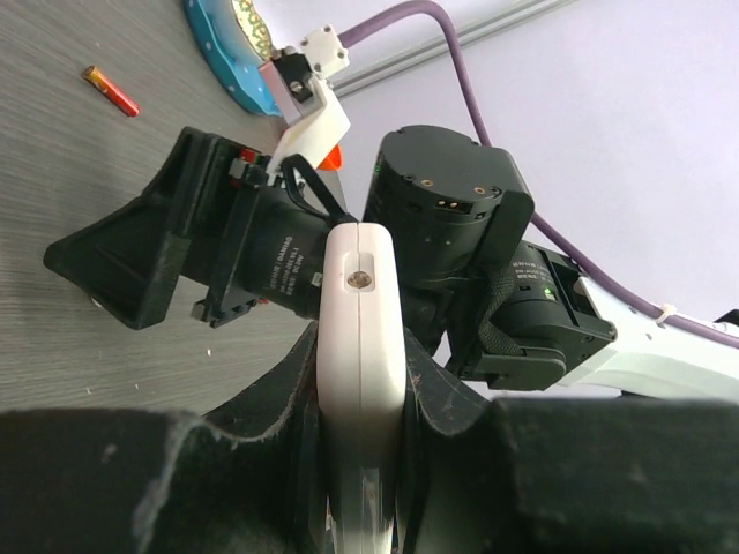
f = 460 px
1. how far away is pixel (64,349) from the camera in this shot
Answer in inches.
Estimated at 9.6 inches.
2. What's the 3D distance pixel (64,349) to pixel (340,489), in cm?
My estimate is 22.0 centimetres.
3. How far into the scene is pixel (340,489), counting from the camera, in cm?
9.6 centimetres.
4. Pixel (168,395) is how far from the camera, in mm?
Roughly 306 millimetres.
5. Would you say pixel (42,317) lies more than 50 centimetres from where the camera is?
No.
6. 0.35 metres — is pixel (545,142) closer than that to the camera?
No.
